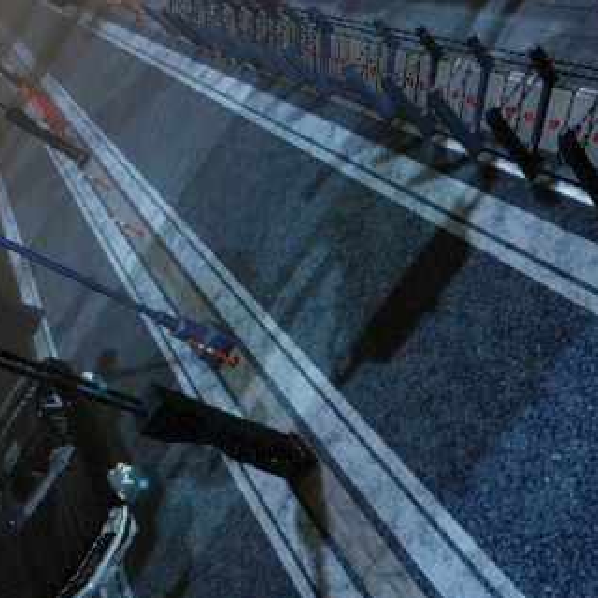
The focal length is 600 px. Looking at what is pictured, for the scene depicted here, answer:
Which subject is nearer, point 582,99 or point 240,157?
point 582,99

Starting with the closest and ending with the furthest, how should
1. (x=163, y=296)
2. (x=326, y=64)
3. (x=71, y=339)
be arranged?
1. (x=326, y=64)
2. (x=163, y=296)
3. (x=71, y=339)

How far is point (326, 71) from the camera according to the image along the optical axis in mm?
12407

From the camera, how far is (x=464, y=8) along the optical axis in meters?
10.8

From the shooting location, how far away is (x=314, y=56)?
1286 cm

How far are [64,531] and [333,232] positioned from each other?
632cm

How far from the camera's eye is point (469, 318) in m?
7.53

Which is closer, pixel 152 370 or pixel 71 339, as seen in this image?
pixel 152 370

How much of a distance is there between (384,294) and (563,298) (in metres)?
2.92

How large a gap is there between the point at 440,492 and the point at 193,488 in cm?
502

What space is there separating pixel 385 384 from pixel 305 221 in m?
4.28

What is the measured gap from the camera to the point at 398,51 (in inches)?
401

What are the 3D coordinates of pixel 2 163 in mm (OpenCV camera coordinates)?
(-13645, -6046, 32815)

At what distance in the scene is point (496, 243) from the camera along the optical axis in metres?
7.79

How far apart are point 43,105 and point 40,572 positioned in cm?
2354

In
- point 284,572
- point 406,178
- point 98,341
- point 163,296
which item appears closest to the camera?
point 284,572

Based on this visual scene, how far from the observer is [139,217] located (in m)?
17.3

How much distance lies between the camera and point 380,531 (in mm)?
7036

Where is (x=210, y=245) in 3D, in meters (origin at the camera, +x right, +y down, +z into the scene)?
(-1.77, -1.03, 13.67)

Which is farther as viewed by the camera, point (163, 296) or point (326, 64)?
point (163, 296)

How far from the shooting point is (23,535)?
10.3 metres

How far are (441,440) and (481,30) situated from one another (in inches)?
273

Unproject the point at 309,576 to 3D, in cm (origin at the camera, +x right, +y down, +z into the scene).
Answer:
(13, 365, 751)
